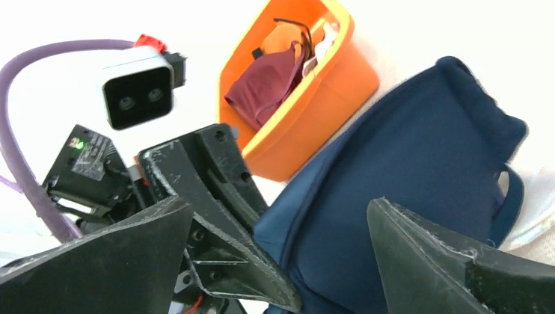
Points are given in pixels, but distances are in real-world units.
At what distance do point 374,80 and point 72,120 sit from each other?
2.050 feet

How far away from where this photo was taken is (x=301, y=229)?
0.155 m

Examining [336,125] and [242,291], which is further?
[336,125]

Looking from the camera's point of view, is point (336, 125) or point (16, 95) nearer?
point (336, 125)

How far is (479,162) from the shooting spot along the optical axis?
0.593 feet

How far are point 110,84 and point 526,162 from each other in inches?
11.96

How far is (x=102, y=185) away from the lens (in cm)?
25.6

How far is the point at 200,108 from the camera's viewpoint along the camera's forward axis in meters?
0.814

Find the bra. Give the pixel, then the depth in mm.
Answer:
[419,155], 165 mm

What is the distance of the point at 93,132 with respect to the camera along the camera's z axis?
0.260 meters

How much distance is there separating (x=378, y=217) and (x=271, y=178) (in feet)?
1.218

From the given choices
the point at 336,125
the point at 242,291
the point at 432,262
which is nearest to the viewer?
the point at 432,262

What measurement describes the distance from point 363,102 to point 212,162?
11.89 inches

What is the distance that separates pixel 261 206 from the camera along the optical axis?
0.655 ft

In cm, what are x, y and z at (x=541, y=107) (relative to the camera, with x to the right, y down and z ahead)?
(21.9, -4.1, 26.1)

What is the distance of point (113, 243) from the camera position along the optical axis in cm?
8.8

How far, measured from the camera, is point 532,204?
0.740ft

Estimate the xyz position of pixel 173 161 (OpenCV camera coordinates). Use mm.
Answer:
(-62, 3, 195)

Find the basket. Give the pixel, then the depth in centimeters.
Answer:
[307, 125], 43.4 centimeters
